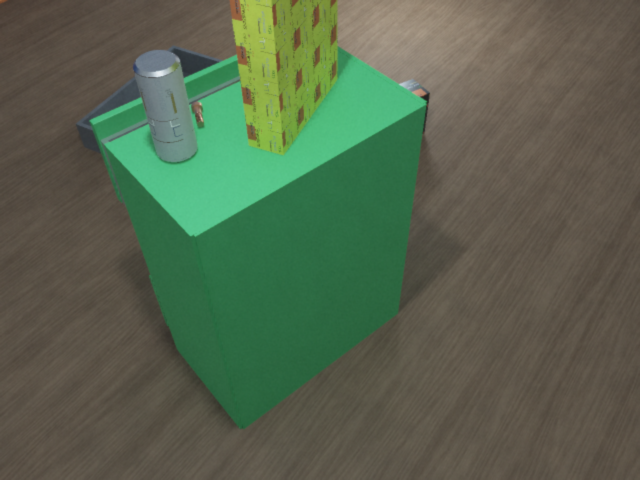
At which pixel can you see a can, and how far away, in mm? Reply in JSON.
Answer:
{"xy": [166, 105], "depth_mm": 725}

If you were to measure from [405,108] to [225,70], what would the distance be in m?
0.295

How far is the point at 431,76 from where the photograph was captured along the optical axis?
5.868 feet

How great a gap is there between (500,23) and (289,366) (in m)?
1.421

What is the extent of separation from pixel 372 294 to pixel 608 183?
737 millimetres

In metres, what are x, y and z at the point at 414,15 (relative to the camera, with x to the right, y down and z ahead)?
(0.305, -0.724, 2.013)

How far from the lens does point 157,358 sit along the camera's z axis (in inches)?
46.92

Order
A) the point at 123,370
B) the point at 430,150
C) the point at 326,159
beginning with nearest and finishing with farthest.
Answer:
the point at 326,159
the point at 123,370
the point at 430,150

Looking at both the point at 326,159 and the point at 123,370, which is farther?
the point at 123,370

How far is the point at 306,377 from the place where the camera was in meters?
1.140

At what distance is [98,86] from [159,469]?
3.809ft

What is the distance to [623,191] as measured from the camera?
1469 mm

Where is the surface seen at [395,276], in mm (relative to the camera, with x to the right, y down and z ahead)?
(138, 67, 1138)

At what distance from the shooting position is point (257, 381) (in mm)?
1022

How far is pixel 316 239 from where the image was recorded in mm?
886

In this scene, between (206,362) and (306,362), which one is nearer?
(206,362)

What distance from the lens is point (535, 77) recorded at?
177.7cm

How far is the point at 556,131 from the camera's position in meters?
1.618
